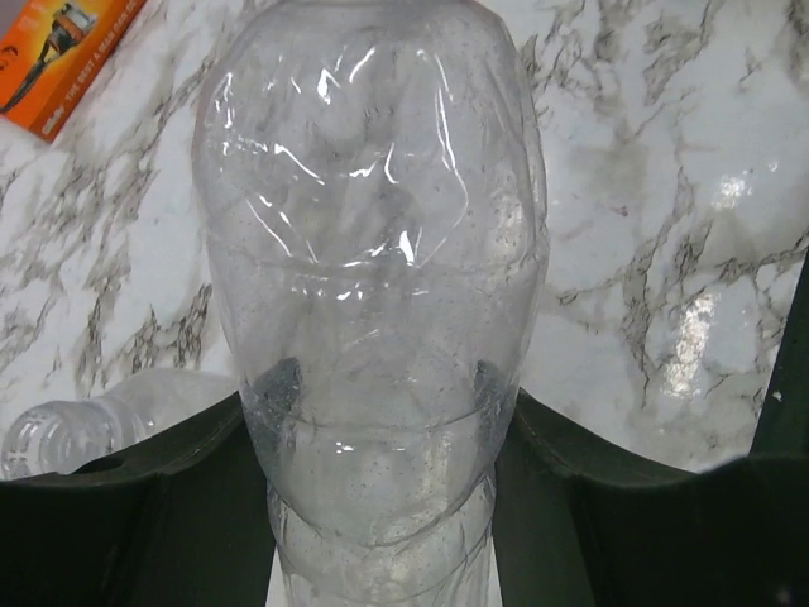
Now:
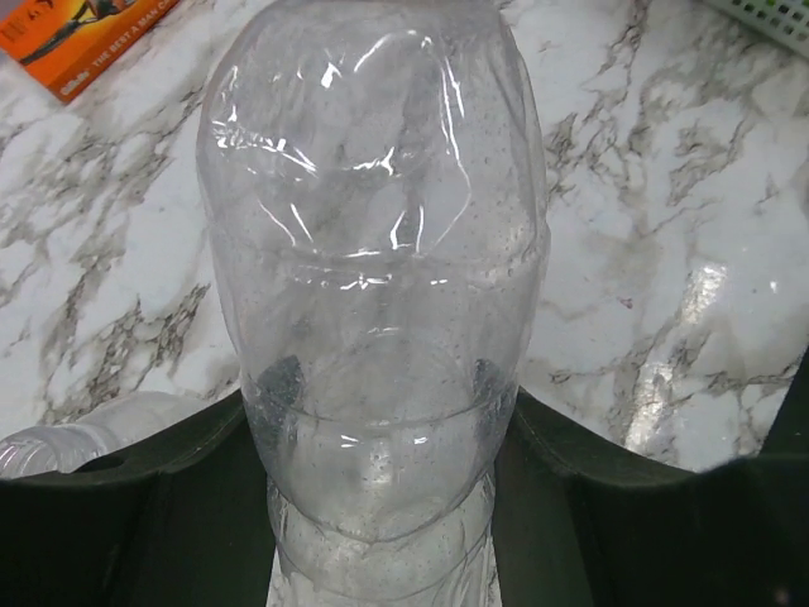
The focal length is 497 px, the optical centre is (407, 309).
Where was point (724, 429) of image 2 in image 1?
[745, 315]
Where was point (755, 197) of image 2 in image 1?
[736, 76]
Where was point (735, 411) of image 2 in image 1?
[752, 295]
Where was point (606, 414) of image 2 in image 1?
[620, 324]
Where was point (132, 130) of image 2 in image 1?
[114, 153]
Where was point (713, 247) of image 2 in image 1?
[701, 136]
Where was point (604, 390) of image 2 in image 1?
[614, 301]
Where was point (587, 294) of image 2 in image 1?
[579, 210]
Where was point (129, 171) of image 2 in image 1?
[120, 192]
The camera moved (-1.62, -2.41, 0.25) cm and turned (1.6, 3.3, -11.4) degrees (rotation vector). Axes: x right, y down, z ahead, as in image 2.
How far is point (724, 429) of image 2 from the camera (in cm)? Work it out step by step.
Same point in image 1: (745, 315)
Lens distortion: small
With the camera's turn undone = (745, 315) rotated by (-1.6, -3.3, 11.4) degrees = (697, 390)
Disparity in y = 390 - 429 = -39 px
Pixels from centre = 390 - 309 = 81 px
Depth = (focal length · move down - pixels from centre · move ahead) / disparity = (497 · (-2.41) - 81 · 0.25) / (-39) = (-1197.77 - 20.25) / (-39) = -1218.02 / (-39) = 31.2 cm
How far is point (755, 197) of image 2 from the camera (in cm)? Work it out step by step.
Same point in image 1: (736, 76)
Lens distortion: small
With the camera's turn undone = (736, 76) rotated by (-1.6, -3.3, 11.4) degrees = (729, 164)
Disparity in y = 164 - 197 = -33 px
Pixels from centre = 164 - 309 = -145 px
Depth = (focal length · move down - pixels from centre · move ahead) / disparity = (497 · (-2.41) - (-145) · 0.25) / (-33) = (-1197.77 - (-36.25)) / (-33) = -1161.52 / (-33) = 35.2 cm
